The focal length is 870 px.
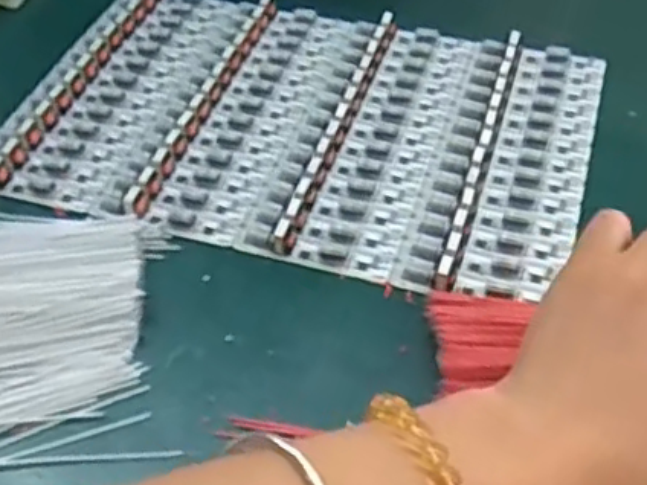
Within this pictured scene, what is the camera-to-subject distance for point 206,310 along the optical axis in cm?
37.5

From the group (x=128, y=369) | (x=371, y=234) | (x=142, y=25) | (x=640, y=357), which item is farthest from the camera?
(x=142, y=25)

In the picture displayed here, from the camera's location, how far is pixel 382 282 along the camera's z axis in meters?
0.383

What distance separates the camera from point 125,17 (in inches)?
19.60

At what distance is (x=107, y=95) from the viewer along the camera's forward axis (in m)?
0.459

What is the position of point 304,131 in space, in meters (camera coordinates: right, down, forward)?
(-0.010, -0.057, 0.451)

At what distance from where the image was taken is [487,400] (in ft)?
0.899

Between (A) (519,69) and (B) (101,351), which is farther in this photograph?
(A) (519,69)

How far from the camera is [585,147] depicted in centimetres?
43.8

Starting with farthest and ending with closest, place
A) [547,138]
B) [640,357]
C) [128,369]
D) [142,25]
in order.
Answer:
[142,25] → [547,138] → [128,369] → [640,357]

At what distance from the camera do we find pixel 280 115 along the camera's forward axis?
17.99 inches

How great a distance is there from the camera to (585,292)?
11.39 inches

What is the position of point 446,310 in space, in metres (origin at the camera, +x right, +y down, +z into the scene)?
(0.052, 0.029, 0.367)

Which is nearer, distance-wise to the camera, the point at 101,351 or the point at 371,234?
the point at 101,351

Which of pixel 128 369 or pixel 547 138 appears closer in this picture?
pixel 128 369

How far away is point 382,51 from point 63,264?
0.215m

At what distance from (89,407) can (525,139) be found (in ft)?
0.807

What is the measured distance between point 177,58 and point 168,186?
0.339 feet

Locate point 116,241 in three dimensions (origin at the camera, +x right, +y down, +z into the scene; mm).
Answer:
(-93, 0, 393)

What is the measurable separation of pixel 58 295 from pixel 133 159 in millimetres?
91

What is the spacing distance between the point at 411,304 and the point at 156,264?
0.115 m

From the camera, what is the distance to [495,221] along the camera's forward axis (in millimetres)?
406

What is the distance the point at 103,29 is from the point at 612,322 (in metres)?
0.336
